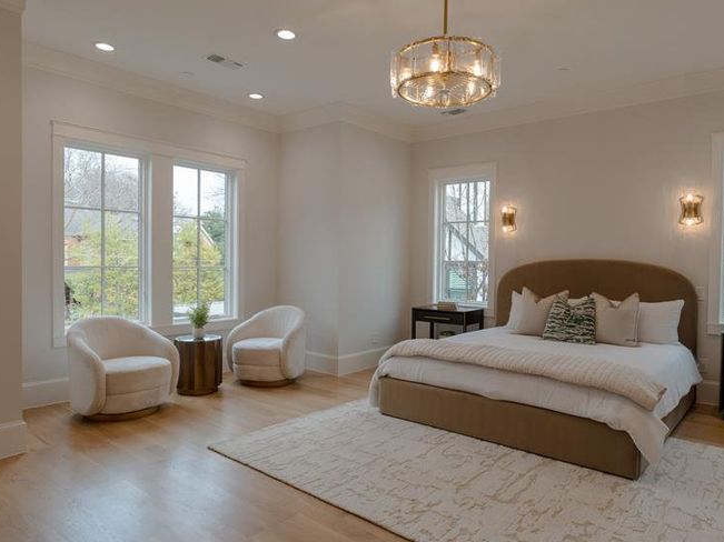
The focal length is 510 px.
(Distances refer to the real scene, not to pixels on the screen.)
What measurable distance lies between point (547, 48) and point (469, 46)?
1106 millimetres

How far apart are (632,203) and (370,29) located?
3.06m

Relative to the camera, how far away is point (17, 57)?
347 centimetres

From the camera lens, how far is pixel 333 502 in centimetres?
278

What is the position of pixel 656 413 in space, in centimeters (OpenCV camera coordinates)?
(185, 89, 309)

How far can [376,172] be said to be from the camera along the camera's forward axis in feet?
20.4

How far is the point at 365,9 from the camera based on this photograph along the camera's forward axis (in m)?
3.54

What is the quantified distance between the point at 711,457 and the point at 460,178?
13.1 feet

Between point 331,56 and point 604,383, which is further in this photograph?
point 331,56

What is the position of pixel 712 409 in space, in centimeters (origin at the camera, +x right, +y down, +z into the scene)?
(312, 123, 436)

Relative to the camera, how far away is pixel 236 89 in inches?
211

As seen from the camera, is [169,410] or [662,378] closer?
[662,378]

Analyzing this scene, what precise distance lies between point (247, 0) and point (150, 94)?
2161mm

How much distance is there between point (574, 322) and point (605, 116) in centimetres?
222

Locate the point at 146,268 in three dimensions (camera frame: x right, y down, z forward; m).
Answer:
(-2.17, -0.03, 5.34)

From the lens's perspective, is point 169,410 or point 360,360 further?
point 360,360

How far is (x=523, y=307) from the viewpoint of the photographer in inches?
196

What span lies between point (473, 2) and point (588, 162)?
8.29 feet

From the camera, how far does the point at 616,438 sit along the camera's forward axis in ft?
9.73

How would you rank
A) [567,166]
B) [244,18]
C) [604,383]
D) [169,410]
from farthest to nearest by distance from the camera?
1. [567,166]
2. [169,410]
3. [244,18]
4. [604,383]

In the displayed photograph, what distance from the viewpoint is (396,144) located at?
6508 millimetres

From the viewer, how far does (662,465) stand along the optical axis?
3.13m

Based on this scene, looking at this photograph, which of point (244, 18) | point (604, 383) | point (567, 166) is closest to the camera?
point (604, 383)
